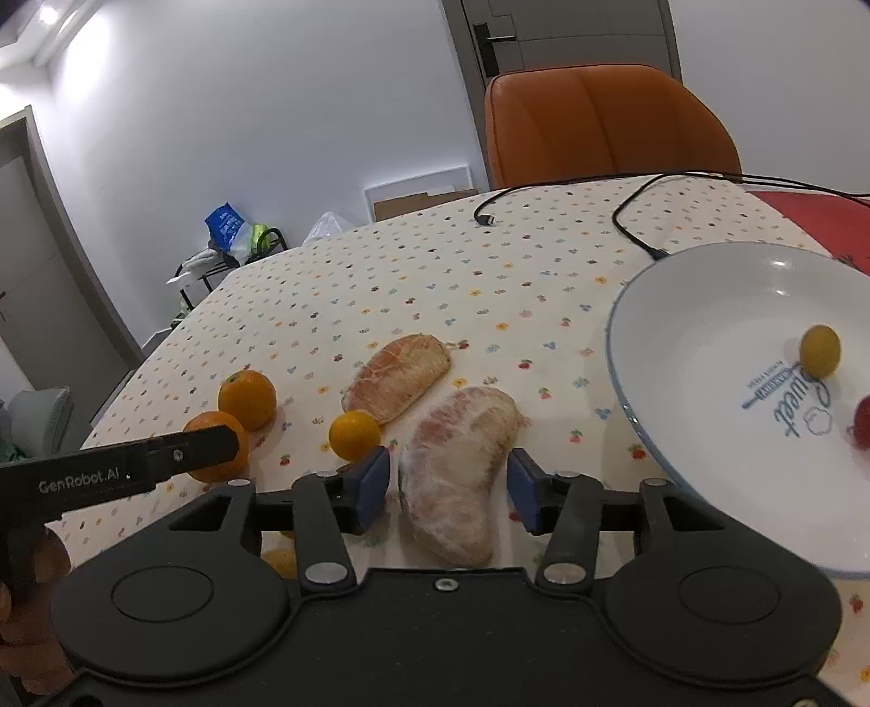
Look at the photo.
1. If the white plate near 702,338 were shoved to the left across the picture, would it head toward the middle or the edge?
the middle
2. Imagine arms parked at each side of the frame. Which arm, right or left, would need to stretch less to reach the white plate near 702,338?
right
